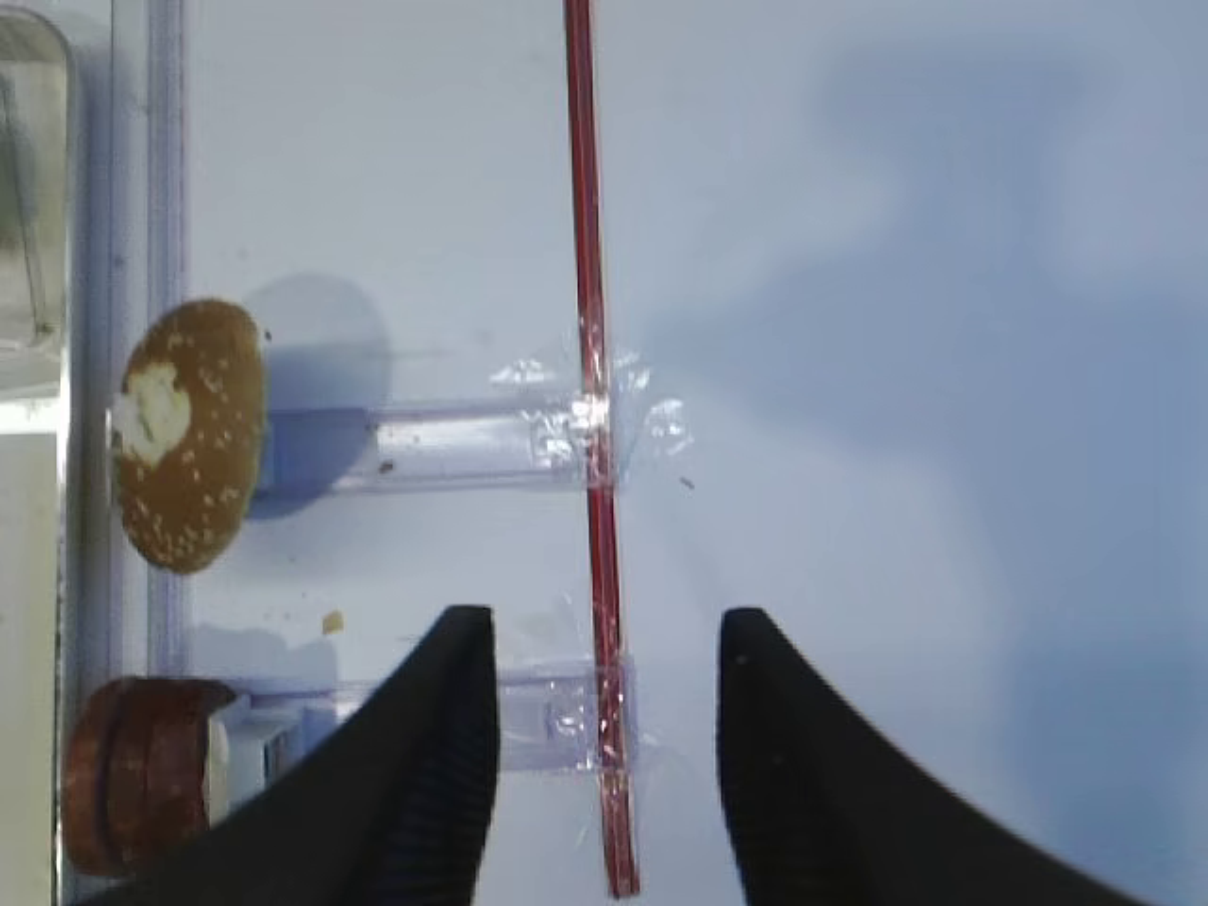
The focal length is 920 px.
Query: Distance between the red strip at (586, 174) and the seeded bun at (191, 404) please
A rough figure will do.
Result: 18 centimetres
